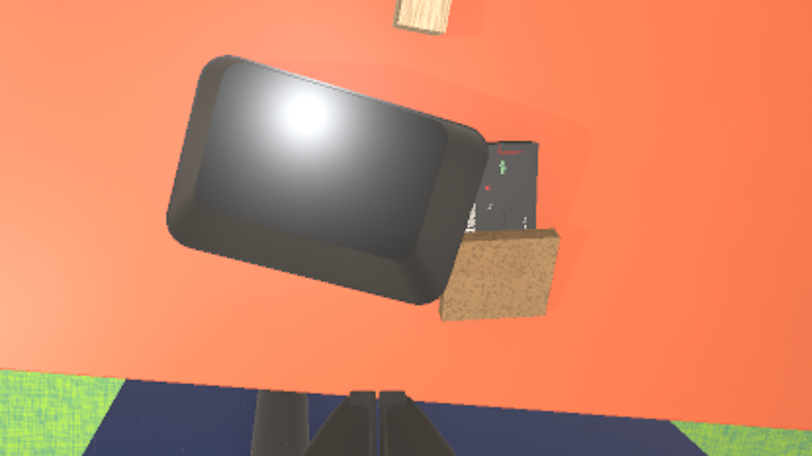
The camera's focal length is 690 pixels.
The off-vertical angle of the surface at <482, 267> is 71 deg.
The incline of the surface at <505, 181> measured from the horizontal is 0 deg.
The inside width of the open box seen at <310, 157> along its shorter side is 12.1 cm.
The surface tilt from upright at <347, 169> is 90 deg.
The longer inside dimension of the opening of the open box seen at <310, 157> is 18.7 cm.
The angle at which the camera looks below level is 75 deg.
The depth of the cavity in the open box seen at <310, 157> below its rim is 11.6 cm.
